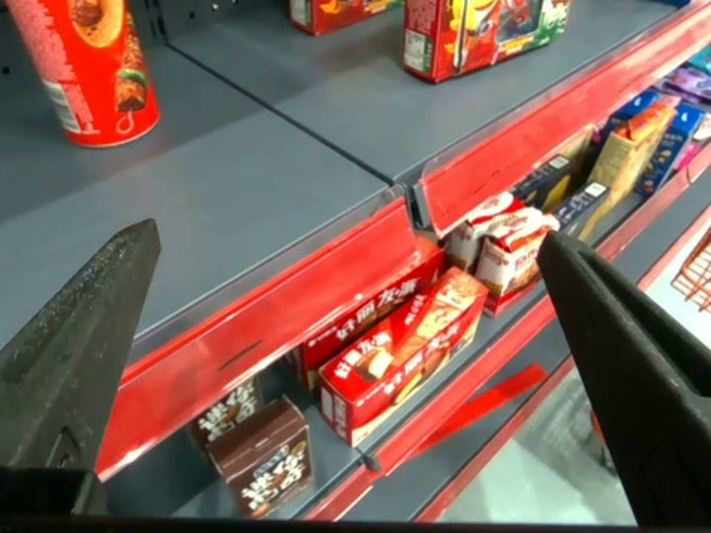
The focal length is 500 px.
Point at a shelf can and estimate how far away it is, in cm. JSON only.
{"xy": [87, 62], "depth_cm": 28.8}
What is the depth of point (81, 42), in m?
0.280
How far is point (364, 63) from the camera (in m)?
0.398
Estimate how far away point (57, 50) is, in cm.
28.0
